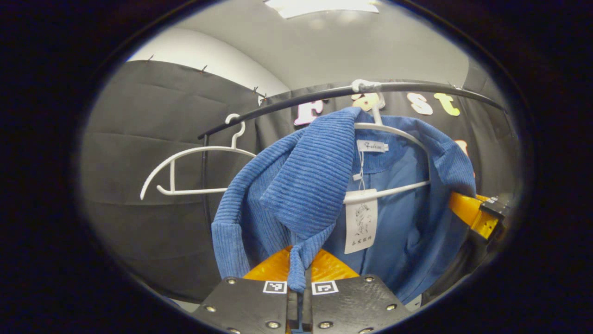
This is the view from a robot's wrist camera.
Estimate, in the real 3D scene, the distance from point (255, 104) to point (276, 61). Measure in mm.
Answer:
roughly 1444mm
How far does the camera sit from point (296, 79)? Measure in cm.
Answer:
roughly 242.0cm
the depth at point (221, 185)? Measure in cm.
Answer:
roughly 89.2cm
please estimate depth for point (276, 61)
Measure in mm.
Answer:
roughly 1838mm
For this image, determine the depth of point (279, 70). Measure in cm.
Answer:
roughly 210.3cm
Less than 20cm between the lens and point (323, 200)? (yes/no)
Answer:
yes
